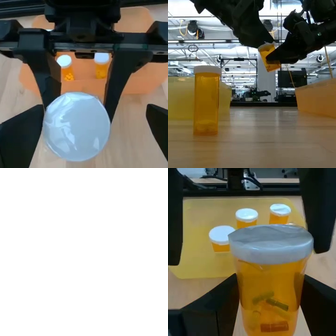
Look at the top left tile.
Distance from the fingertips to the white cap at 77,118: 1.7 cm.
